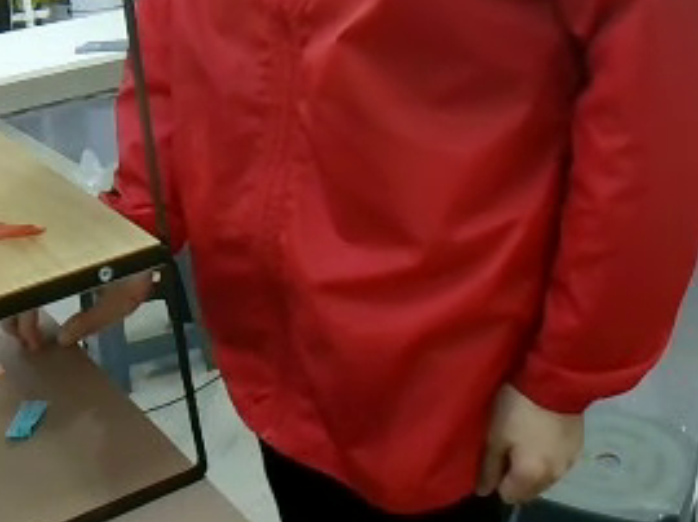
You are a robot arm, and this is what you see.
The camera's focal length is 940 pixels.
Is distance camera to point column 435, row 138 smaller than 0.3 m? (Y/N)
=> N
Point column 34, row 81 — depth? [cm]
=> ~180.2 cm
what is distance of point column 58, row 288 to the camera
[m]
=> ~0.473 m
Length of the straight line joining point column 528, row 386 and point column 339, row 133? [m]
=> ~0.191 m
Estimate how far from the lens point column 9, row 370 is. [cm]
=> ~70.6 cm
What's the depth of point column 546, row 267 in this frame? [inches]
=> ~22.0 in
